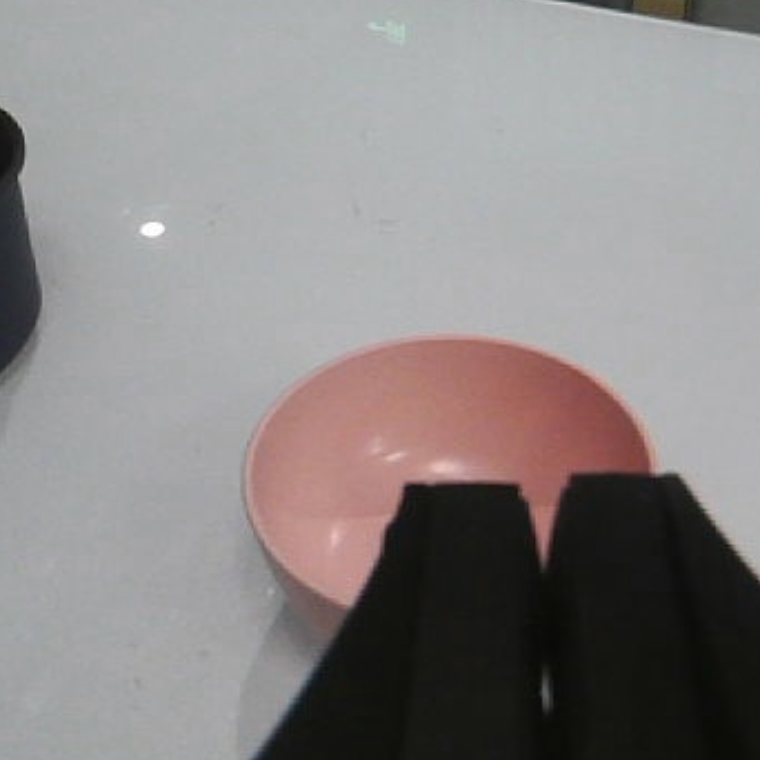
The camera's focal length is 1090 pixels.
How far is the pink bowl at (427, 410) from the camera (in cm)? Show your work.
True size ≈ 13.4 cm
Opposite edges: (249, 511), (612, 396)
Size in pixels = √((612 - 249)² + (511 - 396)²) = 381 px
Distance = focal length × true size / size in pixels = 1090 × 13.4 / 381 = 38.3 cm
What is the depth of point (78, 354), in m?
0.481
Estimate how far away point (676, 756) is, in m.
0.079
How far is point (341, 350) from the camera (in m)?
0.497
